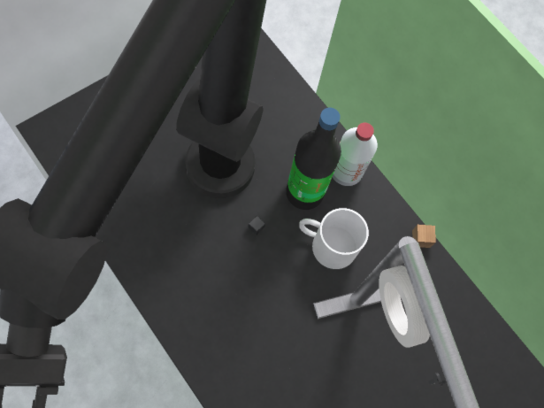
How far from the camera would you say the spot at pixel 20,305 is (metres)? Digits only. 0.685
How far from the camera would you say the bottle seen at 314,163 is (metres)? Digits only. 1.021
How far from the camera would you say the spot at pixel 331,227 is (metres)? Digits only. 1.190
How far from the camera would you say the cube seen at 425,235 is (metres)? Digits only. 1.166
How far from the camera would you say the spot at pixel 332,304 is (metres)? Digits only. 1.127
